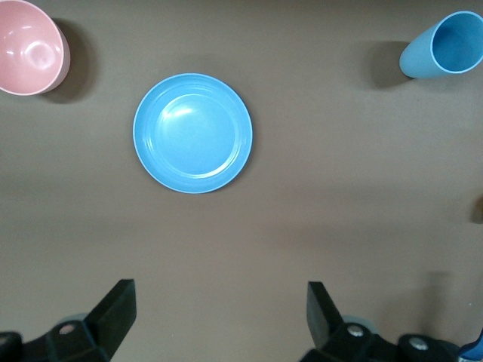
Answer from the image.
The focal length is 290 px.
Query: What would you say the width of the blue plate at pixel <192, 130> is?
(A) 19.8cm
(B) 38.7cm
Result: (A)
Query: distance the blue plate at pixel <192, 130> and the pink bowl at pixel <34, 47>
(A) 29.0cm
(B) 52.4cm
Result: (A)
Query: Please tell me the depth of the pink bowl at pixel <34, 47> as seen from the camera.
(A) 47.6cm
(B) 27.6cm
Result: (A)
